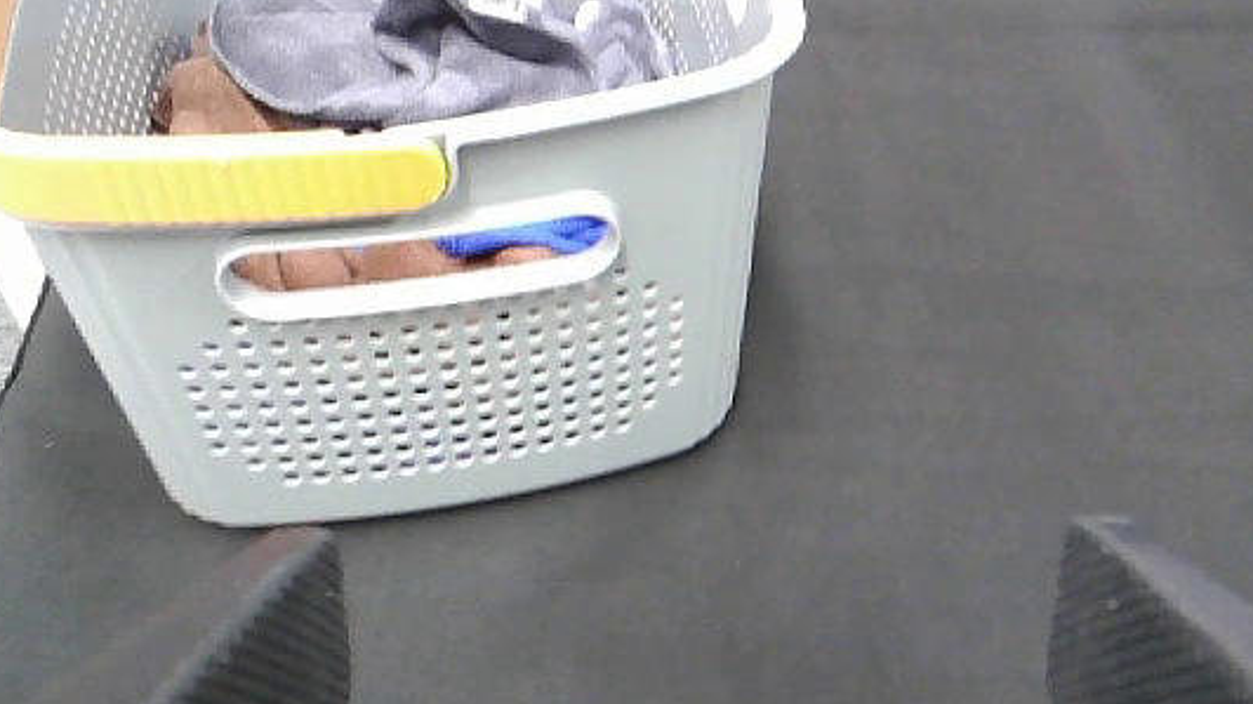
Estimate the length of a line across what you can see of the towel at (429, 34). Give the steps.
Actual span ≈ 21.1 cm
Opposite edges: (221, 60), (644, 9)
Span in pixels = √((644 - 221)² + (60 - 9)²) = 426 px
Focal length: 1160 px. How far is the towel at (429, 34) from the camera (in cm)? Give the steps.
Depth = focal length · actual span / span in pixels = 1160 · 21.1 / 426 = 57.5 cm
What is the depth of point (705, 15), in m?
0.50
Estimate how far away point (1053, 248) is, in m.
0.59
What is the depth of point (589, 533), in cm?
45.7
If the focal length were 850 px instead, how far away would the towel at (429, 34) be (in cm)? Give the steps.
Depth = focal length · actual span / span in pixels = 850 · 21.1 / 426 = 42.1 cm
